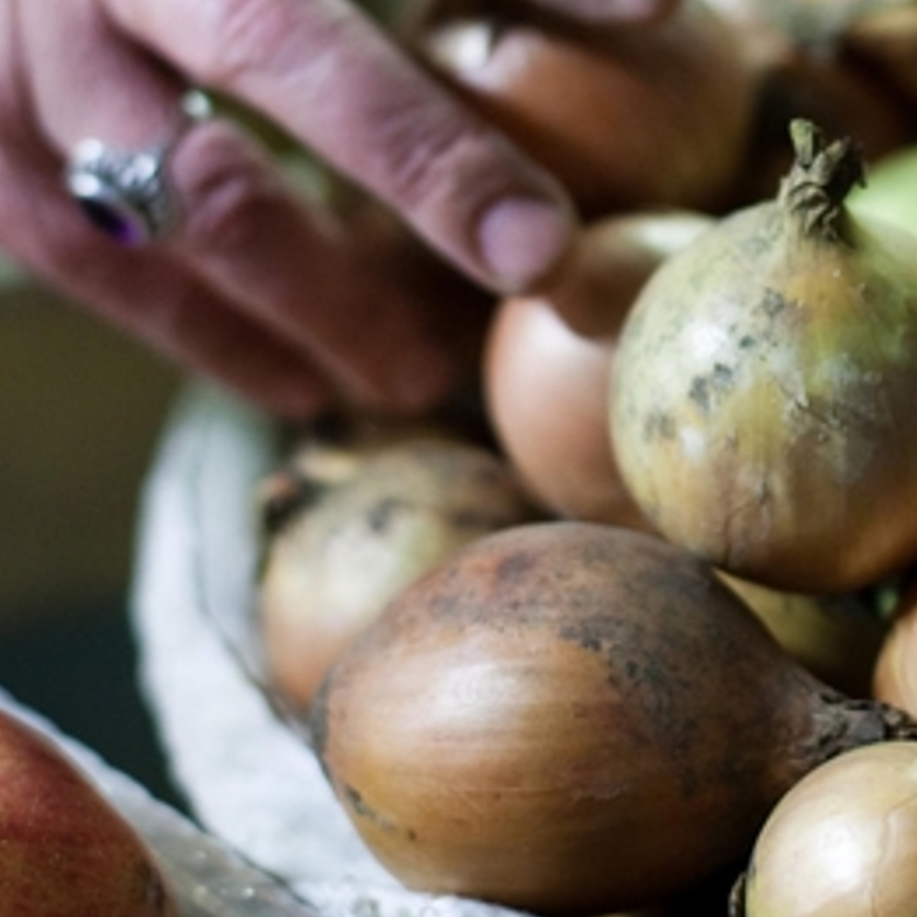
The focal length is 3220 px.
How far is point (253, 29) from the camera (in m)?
0.47
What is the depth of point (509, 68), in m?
0.48
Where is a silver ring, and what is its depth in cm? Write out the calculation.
Location: (134, 180)
Opposite edges: (92, 222), (208, 96)
Apparent size = √((208 - 92)² + (222 - 96)²) = 171 px
Real size ≈ 2.6 cm
Depth = focal length × real size / apparent size = 3220 × 2.6 / 171 = 49.0 cm
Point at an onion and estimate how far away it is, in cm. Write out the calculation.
Location: (572, 726)
Opposite edges: (313, 726), (901, 719)
Apparent size = √((901 - 313)² + (726 - 719)²) = 588 px
Real size ≈ 7.4 cm
Depth = focal length × real size / apparent size = 3220 × 7.4 / 588 = 40.5 cm
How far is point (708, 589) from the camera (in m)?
0.41
